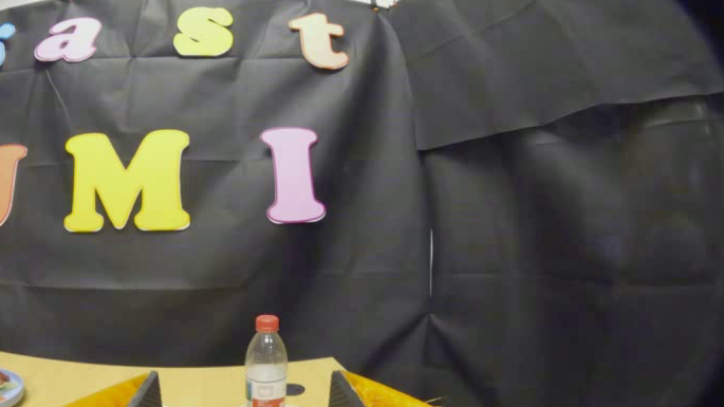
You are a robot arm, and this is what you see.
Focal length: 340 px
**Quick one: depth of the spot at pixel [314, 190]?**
The z-distance from the camera to the spot at pixel [314, 190] is 0.992 m.

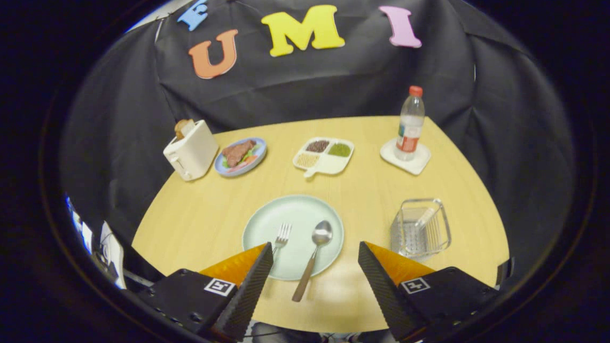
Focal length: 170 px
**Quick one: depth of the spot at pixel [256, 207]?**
The z-distance from the camera to the spot at pixel [256, 207] is 0.398 m.

